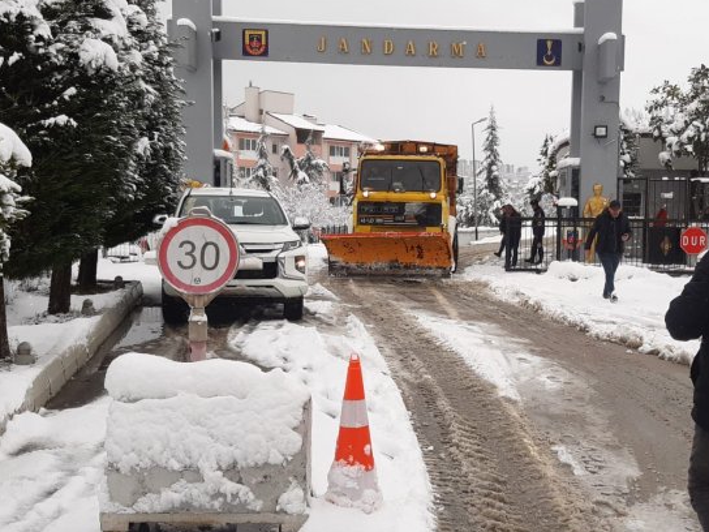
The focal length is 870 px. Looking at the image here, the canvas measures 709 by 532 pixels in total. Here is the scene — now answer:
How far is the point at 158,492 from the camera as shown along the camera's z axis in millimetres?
4186

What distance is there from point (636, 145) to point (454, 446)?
115 ft

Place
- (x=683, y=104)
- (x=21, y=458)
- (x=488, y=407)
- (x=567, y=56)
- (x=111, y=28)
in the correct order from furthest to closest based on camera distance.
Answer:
(x=683, y=104), (x=567, y=56), (x=111, y=28), (x=488, y=407), (x=21, y=458)

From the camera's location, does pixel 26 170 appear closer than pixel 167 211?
Yes

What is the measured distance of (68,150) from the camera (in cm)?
848

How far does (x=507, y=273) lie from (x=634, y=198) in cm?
957

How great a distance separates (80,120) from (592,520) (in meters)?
6.22

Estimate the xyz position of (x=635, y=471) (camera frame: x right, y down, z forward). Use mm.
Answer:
(1894, 1387, 5702)

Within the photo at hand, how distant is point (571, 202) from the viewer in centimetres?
2193

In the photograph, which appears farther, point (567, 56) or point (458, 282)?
point (567, 56)

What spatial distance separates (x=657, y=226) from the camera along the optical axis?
813 inches

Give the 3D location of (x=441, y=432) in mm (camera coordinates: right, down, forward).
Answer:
(667, 1276, 6608)

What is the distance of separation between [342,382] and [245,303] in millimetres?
4657

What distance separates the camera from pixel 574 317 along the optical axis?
41.2 ft

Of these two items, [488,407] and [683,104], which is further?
[683,104]

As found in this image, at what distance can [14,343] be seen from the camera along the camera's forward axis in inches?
356

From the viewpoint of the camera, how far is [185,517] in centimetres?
419

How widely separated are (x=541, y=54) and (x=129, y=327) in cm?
1413

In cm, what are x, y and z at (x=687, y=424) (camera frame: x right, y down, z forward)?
(271, 129, 685)

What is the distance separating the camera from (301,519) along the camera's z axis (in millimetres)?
4204

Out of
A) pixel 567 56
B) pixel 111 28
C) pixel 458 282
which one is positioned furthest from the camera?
pixel 567 56

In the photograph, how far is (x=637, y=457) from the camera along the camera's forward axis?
6.01m

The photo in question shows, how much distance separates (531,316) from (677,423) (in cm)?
641
